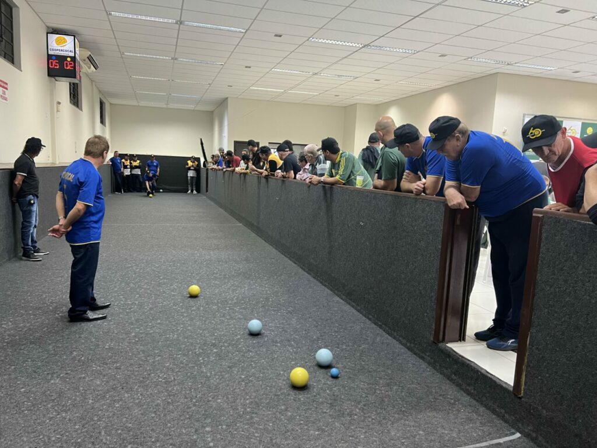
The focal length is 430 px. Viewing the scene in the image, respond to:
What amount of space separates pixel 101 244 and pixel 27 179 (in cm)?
131

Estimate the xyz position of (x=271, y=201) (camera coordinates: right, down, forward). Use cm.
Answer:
(-41, -34, 642)

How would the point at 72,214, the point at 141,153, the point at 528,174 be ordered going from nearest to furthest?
1. the point at 528,174
2. the point at 72,214
3. the point at 141,153

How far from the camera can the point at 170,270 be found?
4.61 meters

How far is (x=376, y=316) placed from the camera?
325cm

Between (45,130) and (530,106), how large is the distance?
10.7m

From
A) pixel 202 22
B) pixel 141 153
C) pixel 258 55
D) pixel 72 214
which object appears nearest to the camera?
pixel 72 214

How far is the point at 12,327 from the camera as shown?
2938 mm

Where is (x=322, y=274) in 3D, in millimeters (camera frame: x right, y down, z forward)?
(241, 515, 4363)

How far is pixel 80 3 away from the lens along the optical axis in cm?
683

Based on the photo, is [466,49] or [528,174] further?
[466,49]

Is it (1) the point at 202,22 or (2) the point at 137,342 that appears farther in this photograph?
(1) the point at 202,22

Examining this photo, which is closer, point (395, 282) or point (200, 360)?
point (200, 360)

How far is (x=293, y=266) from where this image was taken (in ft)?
16.6

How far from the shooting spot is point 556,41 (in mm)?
7699

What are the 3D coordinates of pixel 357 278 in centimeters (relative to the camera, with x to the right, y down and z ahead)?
(50, 46, 358)

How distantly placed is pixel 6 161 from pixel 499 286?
20.8 ft

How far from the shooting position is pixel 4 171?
468 cm

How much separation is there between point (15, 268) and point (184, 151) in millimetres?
15706

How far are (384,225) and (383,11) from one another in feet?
16.4

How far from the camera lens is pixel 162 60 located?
34.6 ft

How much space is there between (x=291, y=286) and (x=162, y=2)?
5.18 m

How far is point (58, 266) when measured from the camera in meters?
4.68
